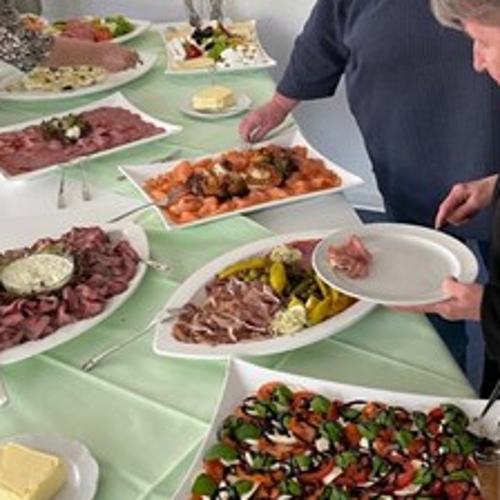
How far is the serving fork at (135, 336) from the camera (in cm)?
129.2
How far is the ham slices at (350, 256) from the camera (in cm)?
136.4
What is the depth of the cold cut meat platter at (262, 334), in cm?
129.8
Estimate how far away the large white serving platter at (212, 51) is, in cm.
258.2
